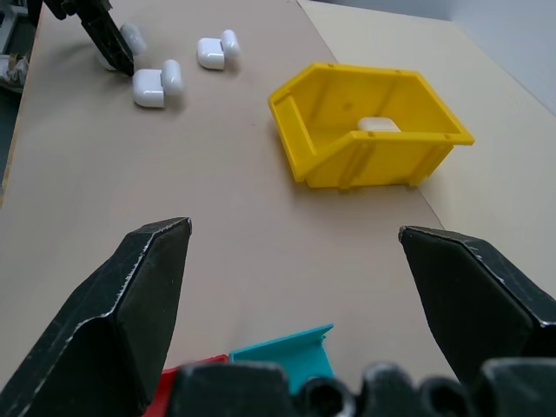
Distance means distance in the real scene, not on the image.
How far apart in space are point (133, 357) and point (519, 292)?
0.230ft

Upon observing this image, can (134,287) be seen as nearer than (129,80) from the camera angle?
Yes

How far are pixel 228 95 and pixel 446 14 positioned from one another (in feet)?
2.034

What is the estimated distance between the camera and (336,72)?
349 mm

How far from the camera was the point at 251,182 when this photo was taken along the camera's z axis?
0.317m

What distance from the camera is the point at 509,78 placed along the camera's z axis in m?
0.647

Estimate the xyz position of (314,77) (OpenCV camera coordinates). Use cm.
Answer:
(3.9, -13.2, 34.7)

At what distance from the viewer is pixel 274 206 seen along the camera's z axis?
1.001 ft

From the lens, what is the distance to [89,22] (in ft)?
1.049

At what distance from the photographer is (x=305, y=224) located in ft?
0.985

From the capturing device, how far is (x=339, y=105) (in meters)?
0.382

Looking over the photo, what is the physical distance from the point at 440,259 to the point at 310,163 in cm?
22.5

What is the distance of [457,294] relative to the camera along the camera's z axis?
7.4 centimetres

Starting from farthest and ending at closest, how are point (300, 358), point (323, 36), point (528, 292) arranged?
point (323, 36), point (300, 358), point (528, 292)

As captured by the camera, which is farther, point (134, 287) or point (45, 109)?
point (45, 109)

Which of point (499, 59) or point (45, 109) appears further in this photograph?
point (499, 59)

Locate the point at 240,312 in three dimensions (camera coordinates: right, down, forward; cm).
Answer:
(-2.4, 7.2, 23.7)

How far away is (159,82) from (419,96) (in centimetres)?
28.0

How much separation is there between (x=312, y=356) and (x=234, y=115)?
0.844 ft

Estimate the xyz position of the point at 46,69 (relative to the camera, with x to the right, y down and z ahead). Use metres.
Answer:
(-0.233, -0.141, 0.344)

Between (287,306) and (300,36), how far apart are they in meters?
0.450

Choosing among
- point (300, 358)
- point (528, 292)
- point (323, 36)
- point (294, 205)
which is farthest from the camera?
point (323, 36)

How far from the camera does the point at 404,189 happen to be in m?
0.366
